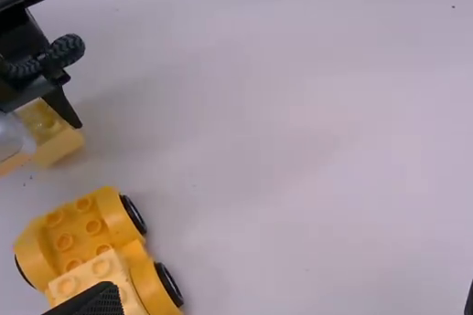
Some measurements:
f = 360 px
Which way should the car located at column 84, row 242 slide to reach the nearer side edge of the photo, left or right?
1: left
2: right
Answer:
1
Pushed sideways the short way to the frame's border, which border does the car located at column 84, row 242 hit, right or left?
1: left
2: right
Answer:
1
